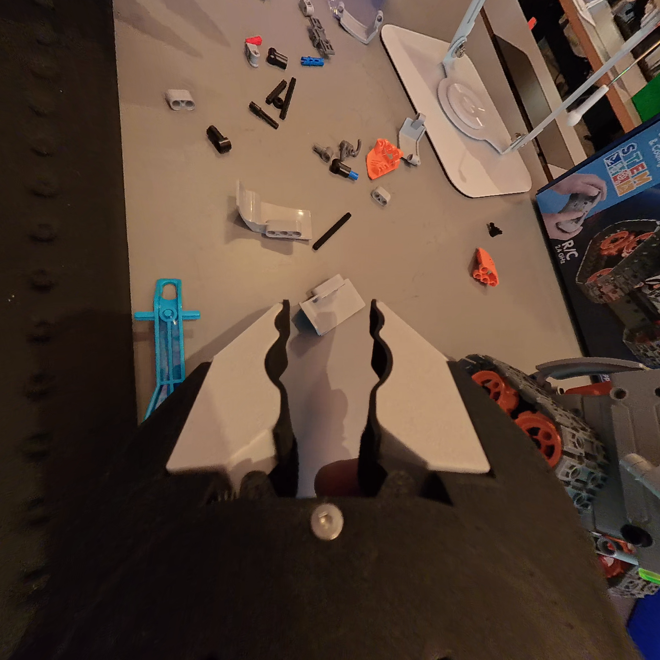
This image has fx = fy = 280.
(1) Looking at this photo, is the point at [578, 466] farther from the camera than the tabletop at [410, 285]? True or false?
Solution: False
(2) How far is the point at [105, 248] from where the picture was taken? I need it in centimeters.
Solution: Approx. 13.1 centimeters
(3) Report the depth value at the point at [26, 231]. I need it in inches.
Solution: Approx. 4.6 inches
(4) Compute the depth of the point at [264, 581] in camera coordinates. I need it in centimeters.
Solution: Approx. 4.2 centimeters
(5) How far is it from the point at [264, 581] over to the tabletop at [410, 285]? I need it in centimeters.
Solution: Approx. 21.6 centimeters
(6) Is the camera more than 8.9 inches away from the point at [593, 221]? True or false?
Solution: True
